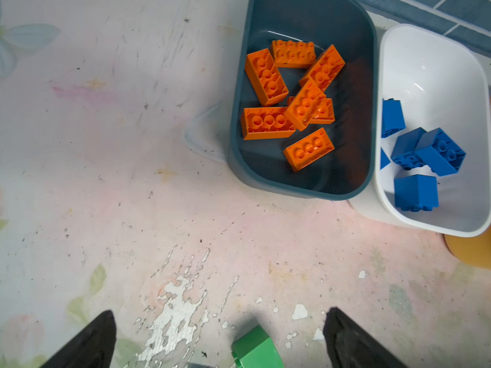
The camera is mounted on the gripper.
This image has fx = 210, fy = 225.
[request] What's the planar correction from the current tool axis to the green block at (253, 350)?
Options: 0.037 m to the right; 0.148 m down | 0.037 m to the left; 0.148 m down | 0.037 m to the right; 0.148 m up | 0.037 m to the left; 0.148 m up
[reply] 0.037 m to the right; 0.148 m down
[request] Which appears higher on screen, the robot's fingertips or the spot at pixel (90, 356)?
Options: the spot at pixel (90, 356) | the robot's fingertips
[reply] the robot's fingertips
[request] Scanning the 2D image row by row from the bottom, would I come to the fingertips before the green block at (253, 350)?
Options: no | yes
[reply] no
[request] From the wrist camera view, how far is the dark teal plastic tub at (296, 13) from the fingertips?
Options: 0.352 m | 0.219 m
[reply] 0.352 m
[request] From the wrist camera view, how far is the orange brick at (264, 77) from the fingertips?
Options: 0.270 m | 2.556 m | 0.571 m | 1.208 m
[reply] 0.270 m
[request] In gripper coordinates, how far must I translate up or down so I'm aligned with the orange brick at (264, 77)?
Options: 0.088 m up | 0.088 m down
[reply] 0.088 m up
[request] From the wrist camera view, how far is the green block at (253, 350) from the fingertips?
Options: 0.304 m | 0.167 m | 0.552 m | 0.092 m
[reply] 0.167 m
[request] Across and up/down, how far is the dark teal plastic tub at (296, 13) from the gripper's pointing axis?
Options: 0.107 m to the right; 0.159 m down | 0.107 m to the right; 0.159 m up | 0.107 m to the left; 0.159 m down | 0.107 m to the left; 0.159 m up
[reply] 0.107 m to the right; 0.159 m up
